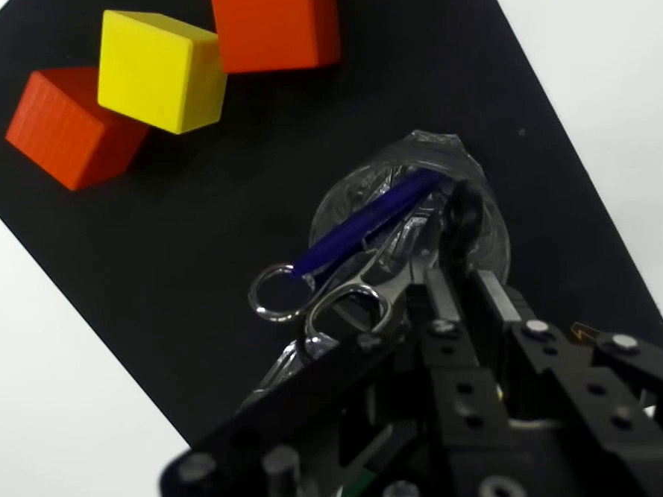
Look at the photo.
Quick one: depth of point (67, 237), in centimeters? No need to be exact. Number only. 39
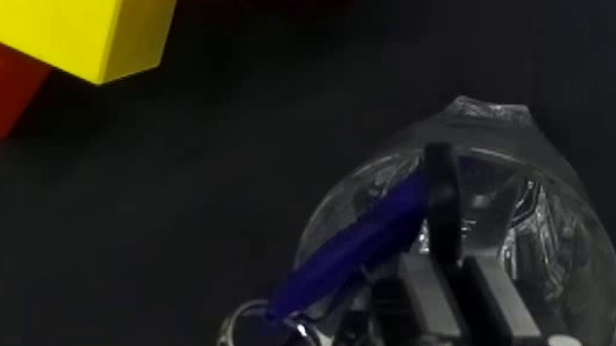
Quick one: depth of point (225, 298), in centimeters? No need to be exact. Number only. 35
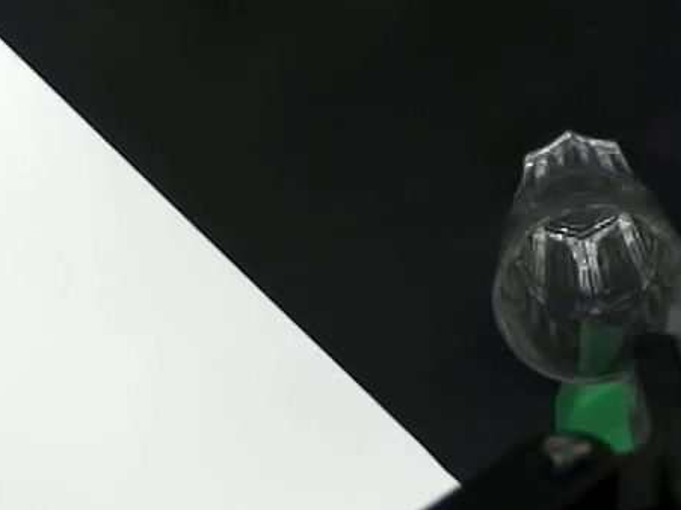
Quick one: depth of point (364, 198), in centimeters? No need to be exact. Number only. 51
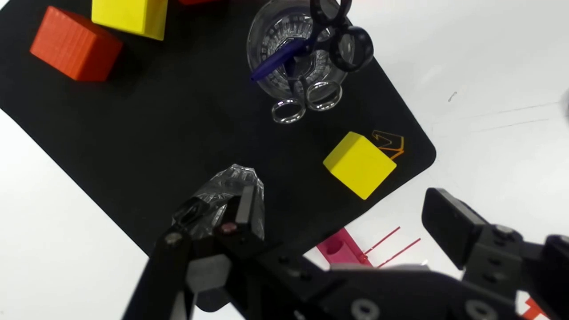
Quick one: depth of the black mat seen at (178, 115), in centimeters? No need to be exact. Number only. 35
